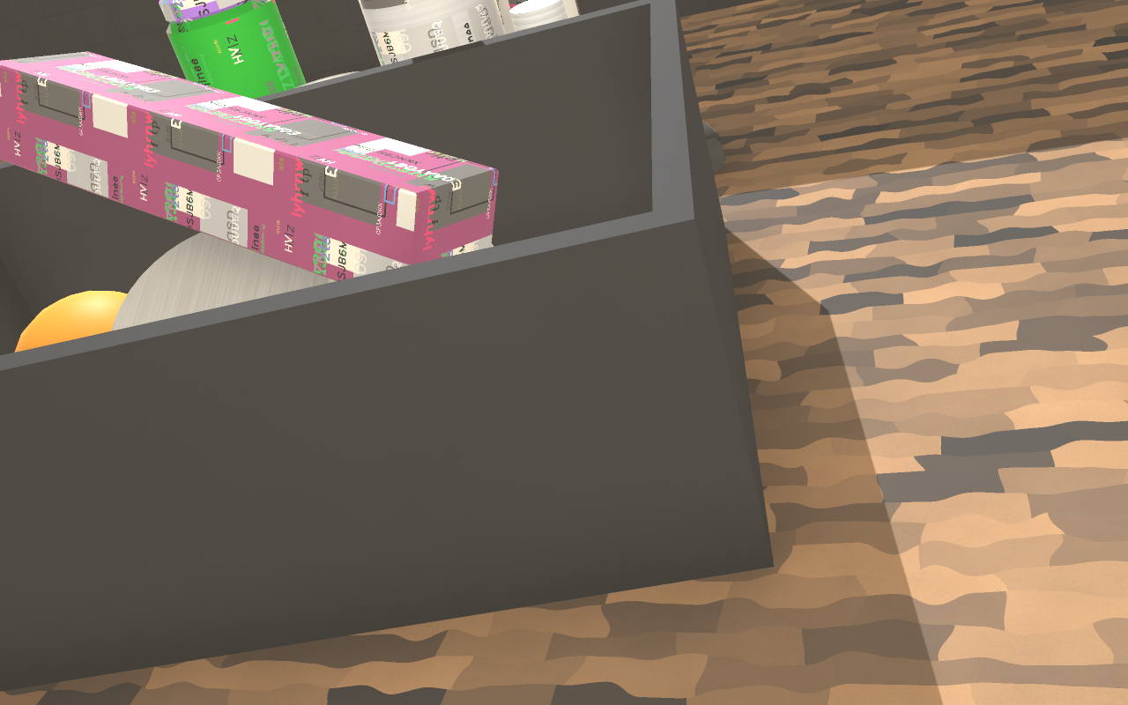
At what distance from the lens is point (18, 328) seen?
0.609 meters

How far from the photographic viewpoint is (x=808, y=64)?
77.0 centimetres

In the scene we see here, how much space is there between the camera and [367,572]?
0.371 metres

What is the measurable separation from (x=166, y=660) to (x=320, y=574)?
71 mm

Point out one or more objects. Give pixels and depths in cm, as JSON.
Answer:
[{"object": "box", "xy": [241, 166], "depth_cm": 38.7}]

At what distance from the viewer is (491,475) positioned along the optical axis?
348 millimetres

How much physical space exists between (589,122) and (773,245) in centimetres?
10.5

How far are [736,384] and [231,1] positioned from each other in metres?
0.512

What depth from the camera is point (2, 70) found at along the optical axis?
1.430 ft

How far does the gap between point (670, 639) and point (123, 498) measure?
174 millimetres

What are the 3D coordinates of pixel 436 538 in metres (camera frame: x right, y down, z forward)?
(-0.040, 0.058, 0.362)

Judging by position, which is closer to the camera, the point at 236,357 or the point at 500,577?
the point at 236,357

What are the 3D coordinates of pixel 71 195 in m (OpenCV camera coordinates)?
(-0.249, -0.079, 0.585)

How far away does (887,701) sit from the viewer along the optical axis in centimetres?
30.4

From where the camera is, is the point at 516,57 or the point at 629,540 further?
the point at 516,57

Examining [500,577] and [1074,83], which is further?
[1074,83]

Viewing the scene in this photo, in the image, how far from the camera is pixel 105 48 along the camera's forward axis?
1147mm

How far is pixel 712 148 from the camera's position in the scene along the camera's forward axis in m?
0.638
